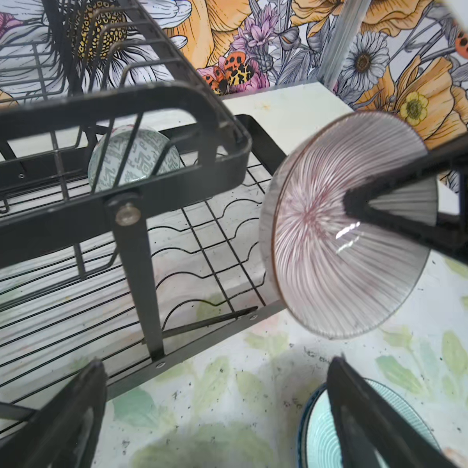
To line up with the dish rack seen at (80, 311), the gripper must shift left.
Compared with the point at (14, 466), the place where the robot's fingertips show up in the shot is higher.
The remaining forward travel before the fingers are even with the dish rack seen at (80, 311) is 0.170 metres.
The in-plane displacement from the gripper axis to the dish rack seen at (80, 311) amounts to 0.155 metres left and 0.130 metres down.
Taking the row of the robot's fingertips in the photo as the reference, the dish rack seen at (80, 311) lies above it.
